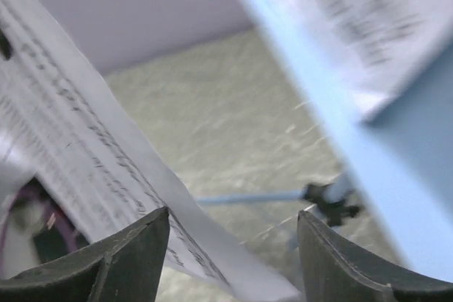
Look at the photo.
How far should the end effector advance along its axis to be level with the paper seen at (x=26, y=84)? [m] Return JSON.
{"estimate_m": 0.052}

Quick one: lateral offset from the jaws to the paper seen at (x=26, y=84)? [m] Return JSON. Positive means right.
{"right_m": -0.101}

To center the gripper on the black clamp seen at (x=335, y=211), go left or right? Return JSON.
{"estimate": "right"}

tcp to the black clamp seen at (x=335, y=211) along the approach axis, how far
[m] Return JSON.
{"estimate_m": 0.128}

